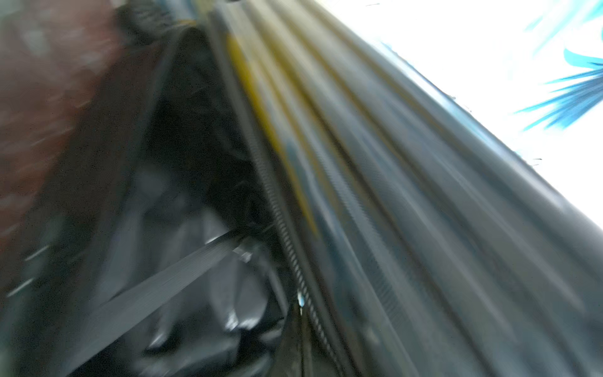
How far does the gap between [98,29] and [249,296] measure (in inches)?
16.29

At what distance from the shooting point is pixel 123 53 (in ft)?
0.848

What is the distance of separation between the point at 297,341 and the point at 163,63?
216 millimetres

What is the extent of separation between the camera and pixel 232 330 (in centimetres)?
34.0

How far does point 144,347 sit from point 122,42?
332mm

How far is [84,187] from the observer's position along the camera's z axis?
143 millimetres

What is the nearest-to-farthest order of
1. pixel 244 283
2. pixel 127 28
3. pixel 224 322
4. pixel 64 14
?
pixel 64 14
pixel 127 28
pixel 224 322
pixel 244 283

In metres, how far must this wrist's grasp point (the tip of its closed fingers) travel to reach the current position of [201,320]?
0.268

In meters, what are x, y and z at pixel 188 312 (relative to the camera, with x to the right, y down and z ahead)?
(-0.148, 0.154, 0.278)

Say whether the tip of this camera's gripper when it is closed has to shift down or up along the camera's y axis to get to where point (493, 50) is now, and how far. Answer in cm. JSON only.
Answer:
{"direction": "up", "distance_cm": 32.1}

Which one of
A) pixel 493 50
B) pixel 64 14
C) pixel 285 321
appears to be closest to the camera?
pixel 285 321

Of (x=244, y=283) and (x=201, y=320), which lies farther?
(x=244, y=283)

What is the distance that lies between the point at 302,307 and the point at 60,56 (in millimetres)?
301

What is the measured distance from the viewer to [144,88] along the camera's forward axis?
17.0cm

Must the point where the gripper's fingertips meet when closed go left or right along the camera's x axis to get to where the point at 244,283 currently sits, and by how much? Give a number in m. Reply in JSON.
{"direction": "left", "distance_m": 0.107}

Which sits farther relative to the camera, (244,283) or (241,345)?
(244,283)

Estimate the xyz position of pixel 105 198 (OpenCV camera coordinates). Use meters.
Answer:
(-0.124, 0.006, 0.133)

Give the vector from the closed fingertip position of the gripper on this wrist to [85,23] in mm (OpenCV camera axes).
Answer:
(-226, -212, 126)

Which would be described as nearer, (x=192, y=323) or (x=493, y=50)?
(x=192, y=323)

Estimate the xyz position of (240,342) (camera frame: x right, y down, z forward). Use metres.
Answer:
(-0.098, 0.235, 0.342)

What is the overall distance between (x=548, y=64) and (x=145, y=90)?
0.754 m

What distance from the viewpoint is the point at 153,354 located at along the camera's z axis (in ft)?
0.740

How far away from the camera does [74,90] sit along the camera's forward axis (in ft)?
0.677

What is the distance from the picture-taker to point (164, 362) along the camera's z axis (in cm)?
23.1

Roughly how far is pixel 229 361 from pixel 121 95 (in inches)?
13.33

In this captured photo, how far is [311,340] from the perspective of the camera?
6.9 centimetres

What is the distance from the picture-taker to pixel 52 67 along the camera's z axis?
19.2 cm
